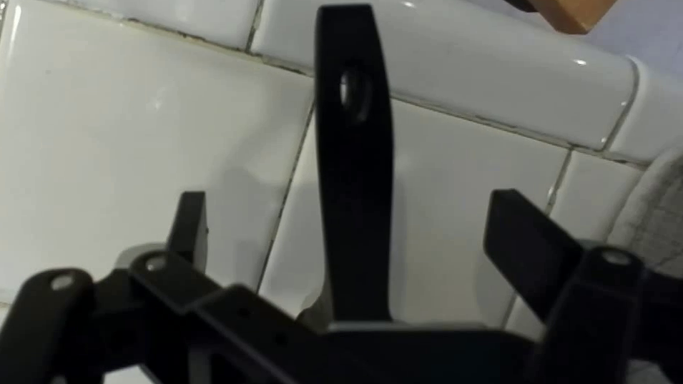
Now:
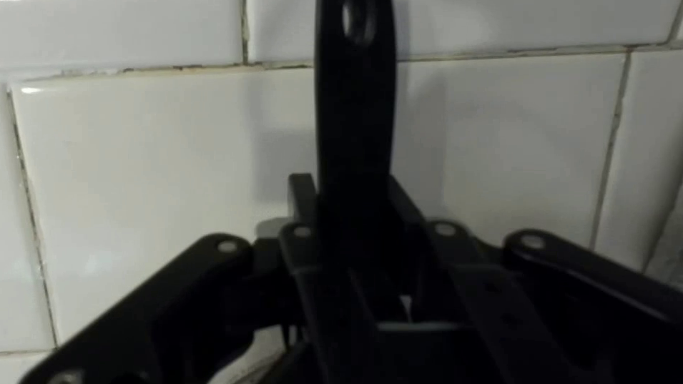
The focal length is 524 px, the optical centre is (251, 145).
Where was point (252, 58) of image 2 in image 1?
[255, 48]
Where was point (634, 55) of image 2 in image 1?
[574, 153]
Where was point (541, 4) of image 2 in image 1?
[512, 84]
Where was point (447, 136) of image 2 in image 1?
[405, 180]
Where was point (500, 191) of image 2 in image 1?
[438, 247]
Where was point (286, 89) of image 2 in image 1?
[280, 91]
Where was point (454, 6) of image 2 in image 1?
[442, 60]
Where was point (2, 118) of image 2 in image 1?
out of view
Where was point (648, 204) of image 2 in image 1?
hidden
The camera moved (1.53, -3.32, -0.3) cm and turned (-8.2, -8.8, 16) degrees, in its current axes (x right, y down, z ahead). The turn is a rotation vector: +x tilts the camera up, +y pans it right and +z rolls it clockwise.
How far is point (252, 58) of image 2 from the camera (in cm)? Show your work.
Same point in image 1: (255, 48)
Lens distortion: small
Corrected for the turn = (255, 48) rotated by (8.2, 8.8, -16) degrees = (298, -41)
Parallax in y = -41 - 58 = -99 px
Pixels from centre = -41 - 145 = -186 px
Depth = (focal length * move down - pixels from centre * move ahead) / parallax = (524 * (-3.32) - (-186) * (-0.3)) / (-99) = (-1739.68 - 55.8) / (-99) = -1795.48 / (-99) = 18.1 cm
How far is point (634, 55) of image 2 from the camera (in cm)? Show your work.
Same point in image 1: (574, 153)
Lens distortion: small
Corrected for the turn = (574, 153) rotated by (8.2, 8.8, -16) degrees = (682, -40)
Parallax in y = -40 - 55 = -95 px
Pixels from centre = -40 - 145 = -185 px
Depth = (focal length * move down - pixels from centre * move ahead) / parallax = (524 * (-3.32) - (-185) * (-0.3)) / (-95) = (-1739.68 - 55.5) / (-95) = -1795.18 / (-95) = 18.9 cm
